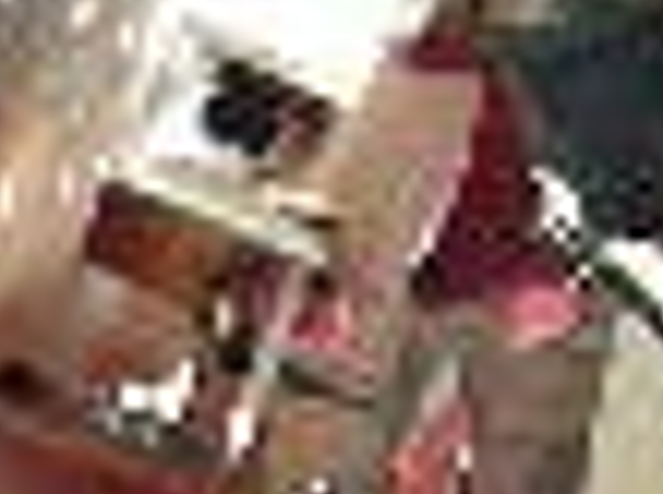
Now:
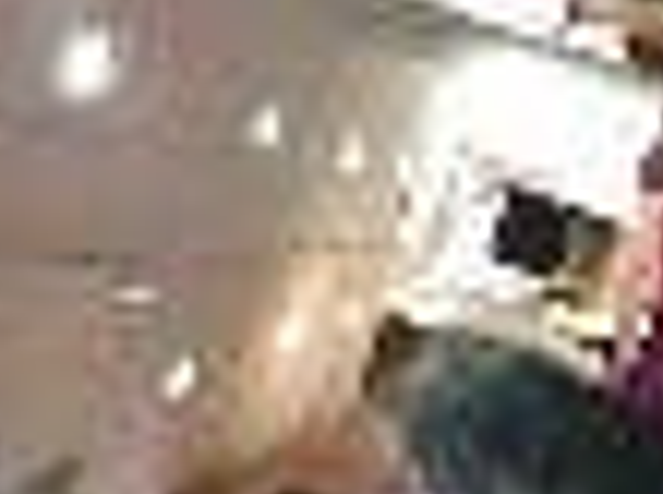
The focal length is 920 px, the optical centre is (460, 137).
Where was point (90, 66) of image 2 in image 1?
out of view
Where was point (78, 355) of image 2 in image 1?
out of view
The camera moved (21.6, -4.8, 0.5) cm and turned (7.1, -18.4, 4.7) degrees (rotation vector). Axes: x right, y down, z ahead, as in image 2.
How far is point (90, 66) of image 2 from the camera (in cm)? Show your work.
In image 1: out of view, so can't triangulate
Depth by eye ≈ 349.8 cm
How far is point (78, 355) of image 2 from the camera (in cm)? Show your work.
In image 1: out of view, so can't triangulate
Depth by eye ≈ 398.5 cm
